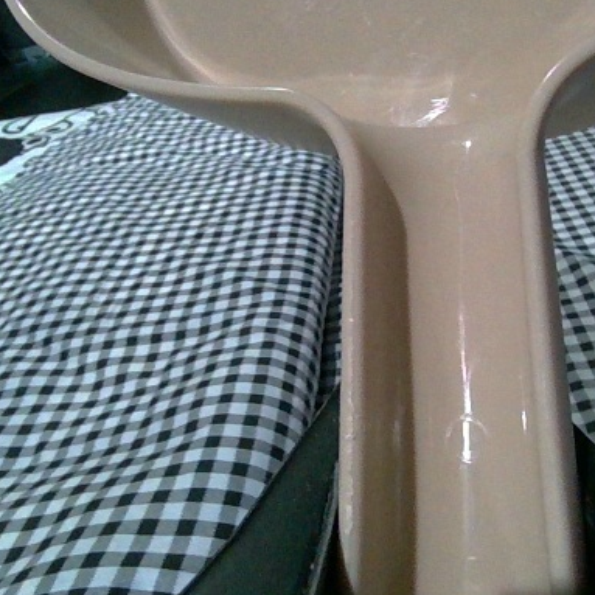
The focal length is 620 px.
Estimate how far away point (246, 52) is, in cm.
17.8
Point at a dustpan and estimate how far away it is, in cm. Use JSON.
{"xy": [418, 36], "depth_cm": 16.2}
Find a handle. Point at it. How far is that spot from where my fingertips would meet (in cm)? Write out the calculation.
Where the fingertips would meet: at (435, 401), depth: about 10.2 cm
Handle: at (460, 527), depth: about 8.1 cm
Ahead = object depth - fingertip depth = 8.1 - 10.2 = -2.1 cm
Right of the fingertips: about 0.1 cm
Down from the fingertips: about 1.2 cm
Straight-line distance = sqrt(ahead^2 + right^2 + down^2) = sqrt((-2.1)^2 + 0.1^2 + 1.2^2) = 2.4 cm
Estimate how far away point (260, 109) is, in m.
0.10
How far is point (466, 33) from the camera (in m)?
0.16
